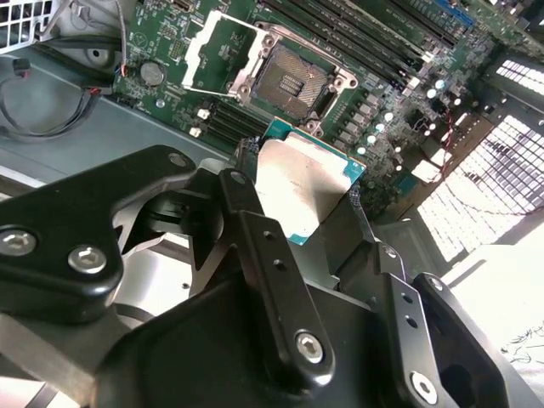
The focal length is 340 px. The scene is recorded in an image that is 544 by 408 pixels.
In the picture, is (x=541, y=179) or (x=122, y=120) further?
(x=122, y=120)

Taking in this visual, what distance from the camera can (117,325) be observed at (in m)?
0.064

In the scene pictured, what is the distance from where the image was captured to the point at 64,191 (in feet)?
0.245

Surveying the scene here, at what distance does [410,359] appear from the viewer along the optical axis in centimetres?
7.2

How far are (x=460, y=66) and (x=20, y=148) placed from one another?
1.137 ft

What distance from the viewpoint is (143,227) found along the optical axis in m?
0.103

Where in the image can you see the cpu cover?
(194, 59)

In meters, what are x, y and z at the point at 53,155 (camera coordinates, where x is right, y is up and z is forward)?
(-0.148, 0.031, 0.226)

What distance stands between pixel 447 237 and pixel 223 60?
0.806 ft

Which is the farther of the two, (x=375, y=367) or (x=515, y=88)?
(x=515, y=88)

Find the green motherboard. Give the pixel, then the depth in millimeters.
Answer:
(171, 35), 282 millimeters

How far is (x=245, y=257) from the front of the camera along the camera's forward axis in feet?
0.270

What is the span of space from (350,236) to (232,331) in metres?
0.080

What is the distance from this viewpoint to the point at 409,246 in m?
0.298

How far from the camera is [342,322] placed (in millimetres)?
83

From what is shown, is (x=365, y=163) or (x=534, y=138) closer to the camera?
(x=534, y=138)

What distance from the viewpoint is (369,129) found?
12.82 inches

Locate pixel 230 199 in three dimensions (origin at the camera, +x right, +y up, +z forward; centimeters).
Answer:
(-1.2, 0.1, 10.0)

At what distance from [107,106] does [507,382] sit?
13.00 inches
